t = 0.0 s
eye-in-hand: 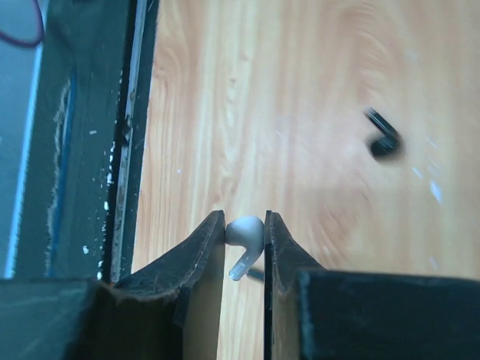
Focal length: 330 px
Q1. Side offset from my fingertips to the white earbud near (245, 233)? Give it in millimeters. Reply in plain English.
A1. From here, 3 mm right.

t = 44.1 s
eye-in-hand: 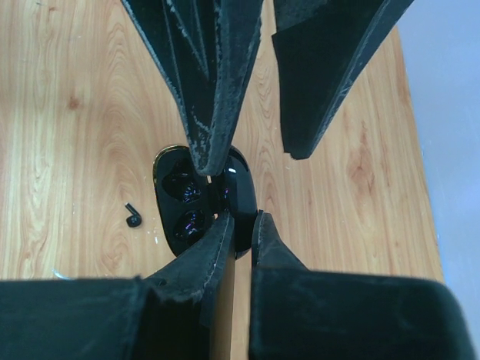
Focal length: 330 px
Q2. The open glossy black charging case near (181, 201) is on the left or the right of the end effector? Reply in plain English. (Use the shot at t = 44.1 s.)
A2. That's left.

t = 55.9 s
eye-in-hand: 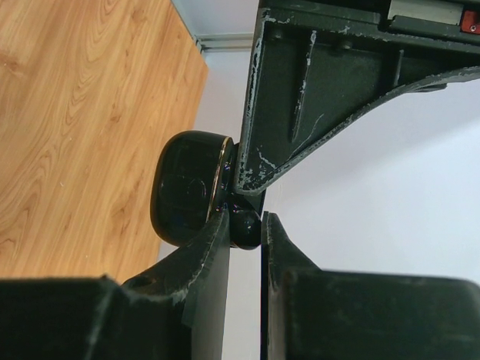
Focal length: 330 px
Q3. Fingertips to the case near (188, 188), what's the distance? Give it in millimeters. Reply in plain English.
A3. Estimated at 28 mm.

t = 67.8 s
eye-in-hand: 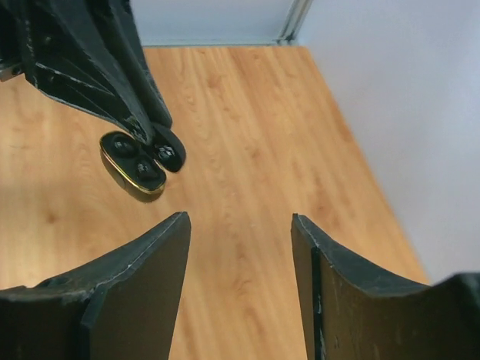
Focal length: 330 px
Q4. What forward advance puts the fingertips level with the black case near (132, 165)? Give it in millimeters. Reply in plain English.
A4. 62 mm or so.

